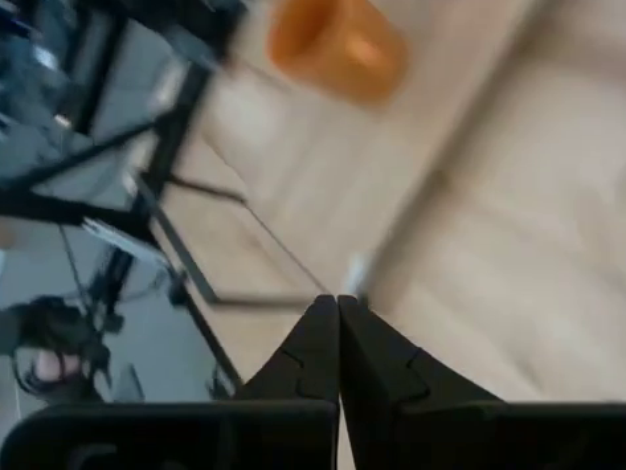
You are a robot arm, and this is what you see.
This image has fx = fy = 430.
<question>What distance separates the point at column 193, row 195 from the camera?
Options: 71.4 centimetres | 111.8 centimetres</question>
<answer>71.4 centimetres</answer>
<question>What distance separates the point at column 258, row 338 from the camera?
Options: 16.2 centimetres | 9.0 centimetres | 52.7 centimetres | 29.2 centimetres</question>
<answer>52.7 centimetres</answer>
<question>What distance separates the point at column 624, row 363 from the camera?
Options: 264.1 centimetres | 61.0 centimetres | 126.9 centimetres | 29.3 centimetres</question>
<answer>29.3 centimetres</answer>
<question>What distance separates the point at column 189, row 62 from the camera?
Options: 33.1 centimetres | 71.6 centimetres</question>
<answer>71.6 centimetres</answer>
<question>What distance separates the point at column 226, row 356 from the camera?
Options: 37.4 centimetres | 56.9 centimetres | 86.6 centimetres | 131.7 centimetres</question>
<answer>56.9 centimetres</answer>
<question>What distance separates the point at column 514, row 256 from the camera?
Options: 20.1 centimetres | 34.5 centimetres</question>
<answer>34.5 centimetres</answer>
